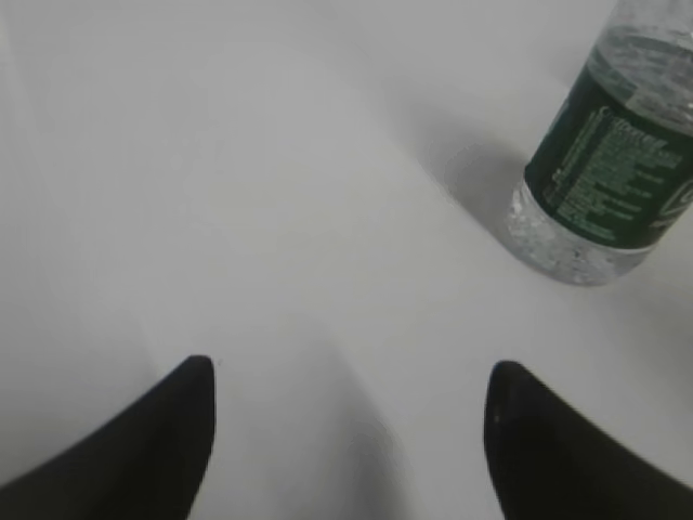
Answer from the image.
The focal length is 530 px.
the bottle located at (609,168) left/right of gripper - right
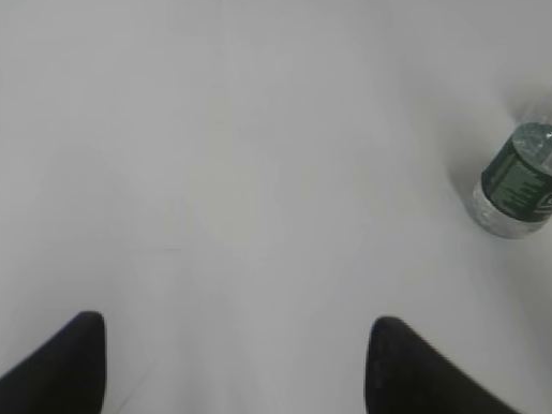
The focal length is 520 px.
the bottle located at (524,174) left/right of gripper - right
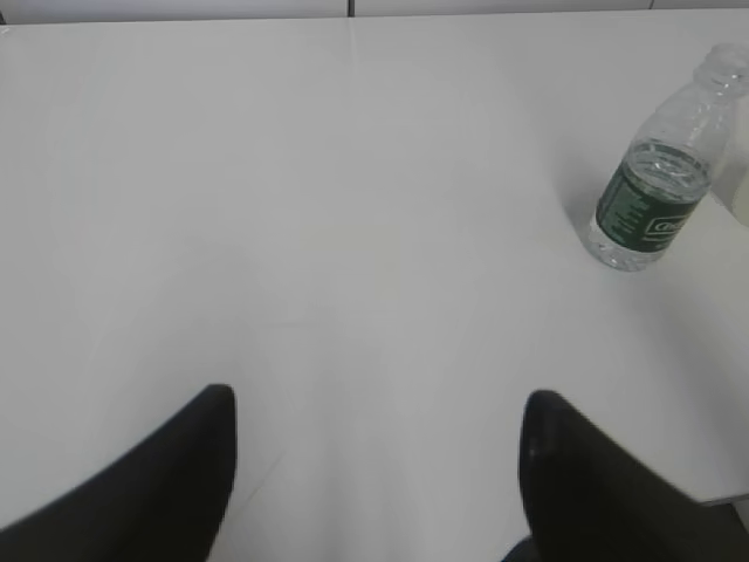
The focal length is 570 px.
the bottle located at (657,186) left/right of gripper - right
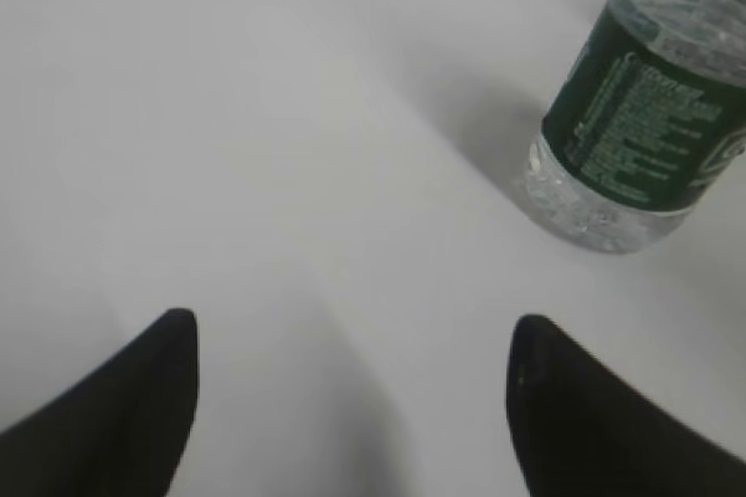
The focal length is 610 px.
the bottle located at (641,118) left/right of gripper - right
